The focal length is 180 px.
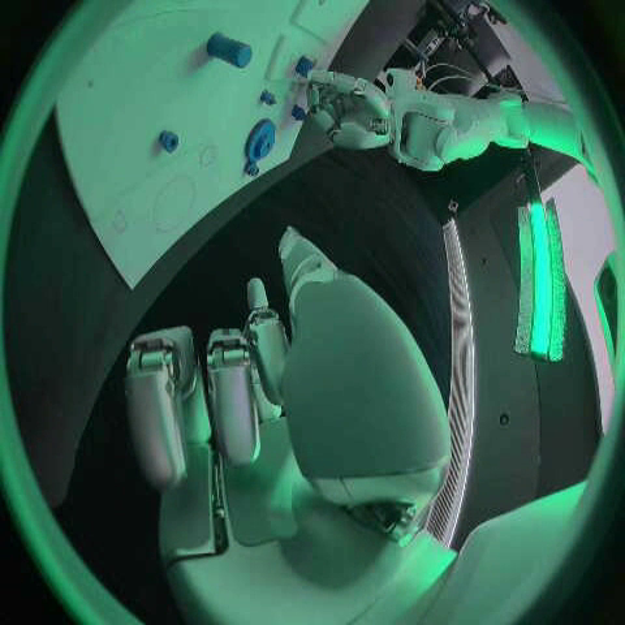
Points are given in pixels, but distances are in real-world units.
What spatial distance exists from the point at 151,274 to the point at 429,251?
200.3 cm

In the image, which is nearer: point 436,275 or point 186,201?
point 186,201

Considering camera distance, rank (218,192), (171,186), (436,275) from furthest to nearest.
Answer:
(436,275)
(218,192)
(171,186)

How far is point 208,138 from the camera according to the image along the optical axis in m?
0.144

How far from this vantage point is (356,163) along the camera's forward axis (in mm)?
1222

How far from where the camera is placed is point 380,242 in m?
1.058

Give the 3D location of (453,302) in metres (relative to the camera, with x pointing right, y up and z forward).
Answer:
(1.559, 0.074, 1.498)

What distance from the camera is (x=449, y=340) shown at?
1.303 meters

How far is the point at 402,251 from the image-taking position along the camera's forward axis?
1186 millimetres

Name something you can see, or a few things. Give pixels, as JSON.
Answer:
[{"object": "bright green light strip", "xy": [541, 279]}, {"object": "thin pale curved band", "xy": [453, 378]}]

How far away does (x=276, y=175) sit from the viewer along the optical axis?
40.3cm

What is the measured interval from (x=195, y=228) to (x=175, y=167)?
12.7 centimetres

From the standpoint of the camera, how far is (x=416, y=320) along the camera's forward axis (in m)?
1.058

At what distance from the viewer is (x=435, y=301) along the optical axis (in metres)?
1.297

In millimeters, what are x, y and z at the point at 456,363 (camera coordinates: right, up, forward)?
(1320, -376, 1207)

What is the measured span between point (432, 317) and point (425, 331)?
21.4 centimetres

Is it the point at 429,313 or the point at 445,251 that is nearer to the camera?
the point at 429,313

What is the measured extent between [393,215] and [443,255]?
42.61 inches
